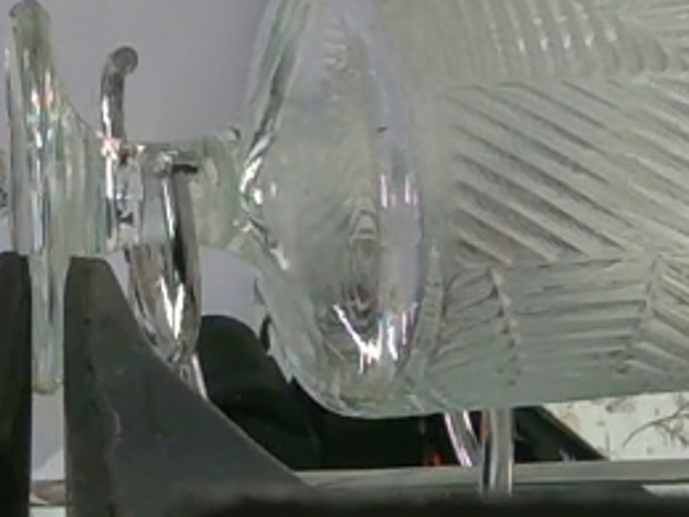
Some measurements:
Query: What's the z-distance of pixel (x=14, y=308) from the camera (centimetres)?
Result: About 11.5 centimetres.
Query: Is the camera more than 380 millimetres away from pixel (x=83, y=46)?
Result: Yes.
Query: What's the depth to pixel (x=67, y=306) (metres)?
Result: Depth: 0.121 metres.
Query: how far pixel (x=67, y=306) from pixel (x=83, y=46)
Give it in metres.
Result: Around 0.727 metres, point to point.
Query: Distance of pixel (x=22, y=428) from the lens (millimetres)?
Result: About 89 millimetres from the camera.
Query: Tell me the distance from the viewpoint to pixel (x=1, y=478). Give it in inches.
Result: Pixel (x=1, y=478) sits about 3.1 inches away.
